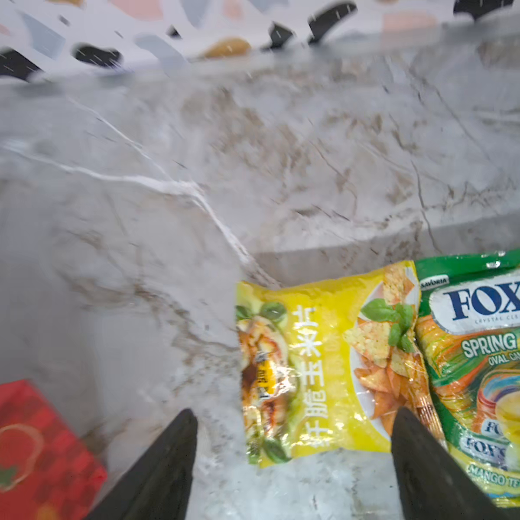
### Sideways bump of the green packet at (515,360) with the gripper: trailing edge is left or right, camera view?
left

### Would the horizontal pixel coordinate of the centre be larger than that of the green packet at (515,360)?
no

